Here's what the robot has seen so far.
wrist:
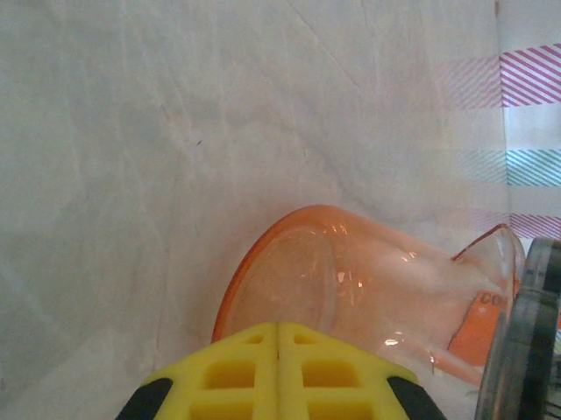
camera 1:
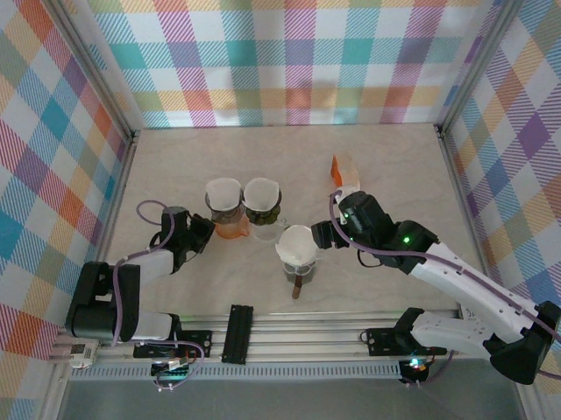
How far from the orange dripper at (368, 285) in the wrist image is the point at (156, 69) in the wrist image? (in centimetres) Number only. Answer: 15.0
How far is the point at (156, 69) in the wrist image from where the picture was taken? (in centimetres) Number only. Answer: 9.6
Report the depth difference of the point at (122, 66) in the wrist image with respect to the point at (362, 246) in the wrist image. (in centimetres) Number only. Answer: -10.1
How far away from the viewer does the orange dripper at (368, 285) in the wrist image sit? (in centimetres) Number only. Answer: 18.9
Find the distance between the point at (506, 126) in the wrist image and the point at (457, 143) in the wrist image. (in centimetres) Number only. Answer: 25.5
